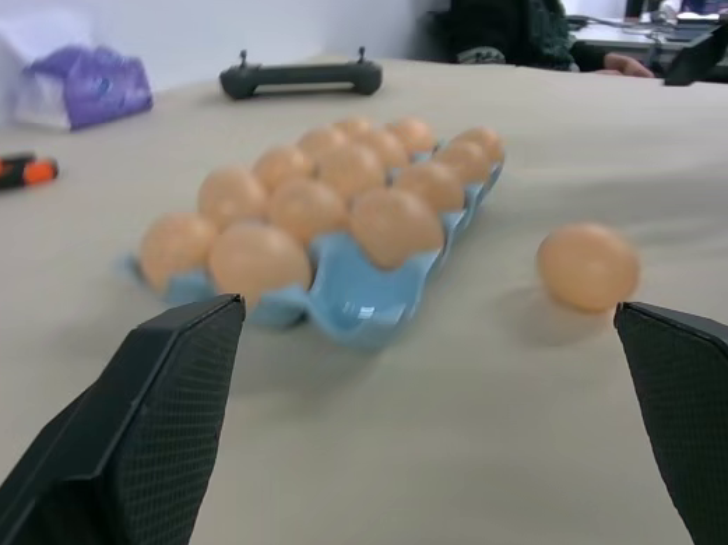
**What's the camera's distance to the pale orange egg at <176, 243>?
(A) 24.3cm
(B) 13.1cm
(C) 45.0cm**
A

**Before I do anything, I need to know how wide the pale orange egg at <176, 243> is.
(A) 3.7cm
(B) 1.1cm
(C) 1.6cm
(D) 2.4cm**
A

